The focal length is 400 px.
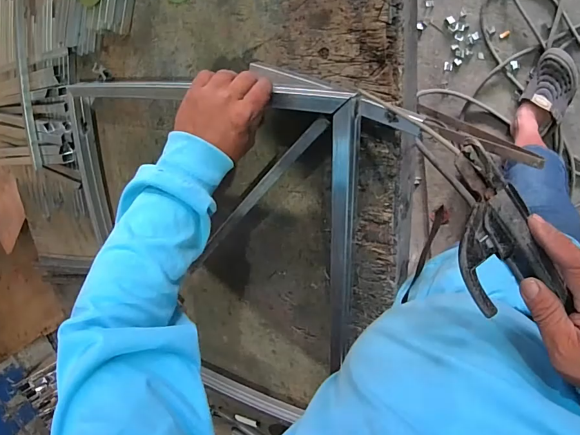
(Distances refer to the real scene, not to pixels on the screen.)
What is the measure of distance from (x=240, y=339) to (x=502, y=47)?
0.990 meters

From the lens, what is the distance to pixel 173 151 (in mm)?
396

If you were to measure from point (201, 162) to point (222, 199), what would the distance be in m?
0.224

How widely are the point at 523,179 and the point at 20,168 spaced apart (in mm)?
1200

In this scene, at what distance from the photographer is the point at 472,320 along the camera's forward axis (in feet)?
1.069

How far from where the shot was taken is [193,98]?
40.0cm

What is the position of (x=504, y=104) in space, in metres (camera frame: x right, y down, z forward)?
(0.598, -0.316, 0.965)

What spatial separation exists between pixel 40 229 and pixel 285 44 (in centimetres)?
98.9

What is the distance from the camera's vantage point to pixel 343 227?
1.509ft

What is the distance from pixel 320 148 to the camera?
19.63 inches

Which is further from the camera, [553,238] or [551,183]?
[551,183]

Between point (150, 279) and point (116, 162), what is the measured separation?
46.1cm

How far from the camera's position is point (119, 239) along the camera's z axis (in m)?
0.352

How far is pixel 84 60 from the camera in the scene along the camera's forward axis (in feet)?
2.192

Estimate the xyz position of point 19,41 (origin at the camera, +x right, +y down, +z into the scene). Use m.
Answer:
(-0.618, -0.368, 0.663)

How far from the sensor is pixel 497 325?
31.2 centimetres

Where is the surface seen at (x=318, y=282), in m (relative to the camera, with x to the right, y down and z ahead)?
(0.042, 0.099, 0.600)

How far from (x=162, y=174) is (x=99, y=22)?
15.26 inches

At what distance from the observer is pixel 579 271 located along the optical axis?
0.212 m
